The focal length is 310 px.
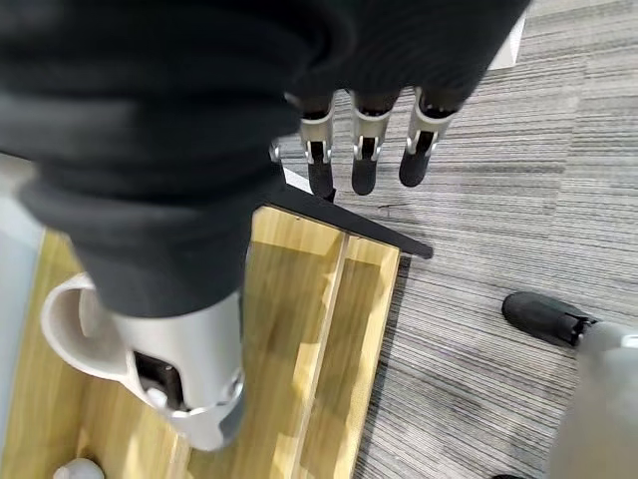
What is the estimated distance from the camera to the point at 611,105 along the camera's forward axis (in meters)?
0.490

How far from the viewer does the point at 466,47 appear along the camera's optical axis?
0.219 ft

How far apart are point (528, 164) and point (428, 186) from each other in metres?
0.171

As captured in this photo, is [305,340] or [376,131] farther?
[305,340]

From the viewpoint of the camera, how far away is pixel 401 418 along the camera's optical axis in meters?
0.628

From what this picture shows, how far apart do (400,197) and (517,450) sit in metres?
0.498

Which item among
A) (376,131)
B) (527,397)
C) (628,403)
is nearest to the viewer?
(376,131)

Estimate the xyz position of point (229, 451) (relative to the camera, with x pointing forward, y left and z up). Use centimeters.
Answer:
(48.4, 11.7, -30.1)

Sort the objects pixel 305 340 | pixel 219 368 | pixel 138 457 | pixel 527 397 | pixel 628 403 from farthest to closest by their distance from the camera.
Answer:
pixel 527 397, pixel 305 340, pixel 138 457, pixel 628 403, pixel 219 368

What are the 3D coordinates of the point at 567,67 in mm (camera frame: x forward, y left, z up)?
(532, -446, 322)

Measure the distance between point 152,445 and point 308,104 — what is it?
1.077ft

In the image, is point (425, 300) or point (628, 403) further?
point (425, 300)

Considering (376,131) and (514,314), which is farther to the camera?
(514,314)

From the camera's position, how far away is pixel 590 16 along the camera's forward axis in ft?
1.698

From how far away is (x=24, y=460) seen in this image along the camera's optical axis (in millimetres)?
371

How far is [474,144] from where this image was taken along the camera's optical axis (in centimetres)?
61.2

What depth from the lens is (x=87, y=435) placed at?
0.396m

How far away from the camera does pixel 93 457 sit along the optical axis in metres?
0.372

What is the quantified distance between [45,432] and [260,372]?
10.74 inches

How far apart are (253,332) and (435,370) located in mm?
360

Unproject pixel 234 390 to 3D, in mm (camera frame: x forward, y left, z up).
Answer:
(71, 16, -30)

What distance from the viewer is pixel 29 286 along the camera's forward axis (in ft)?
1.226

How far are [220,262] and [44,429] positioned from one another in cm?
50.0
